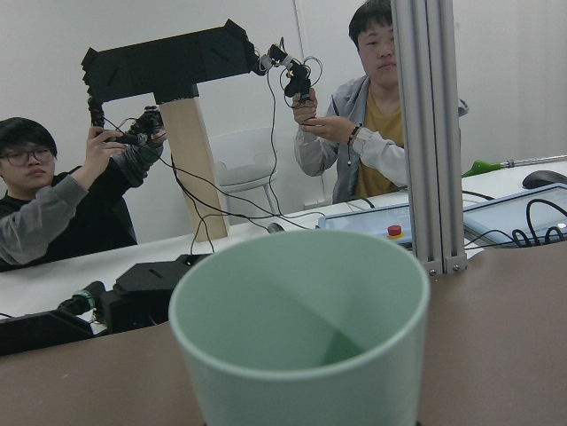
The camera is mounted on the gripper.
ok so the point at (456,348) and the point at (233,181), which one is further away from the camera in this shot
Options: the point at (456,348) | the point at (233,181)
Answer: the point at (233,181)
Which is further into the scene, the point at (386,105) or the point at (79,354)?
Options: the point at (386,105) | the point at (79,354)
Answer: the point at (386,105)
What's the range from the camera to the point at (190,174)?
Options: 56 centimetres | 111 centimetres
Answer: 111 centimetres
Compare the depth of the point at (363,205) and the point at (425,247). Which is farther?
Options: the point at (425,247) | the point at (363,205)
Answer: the point at (363,205)
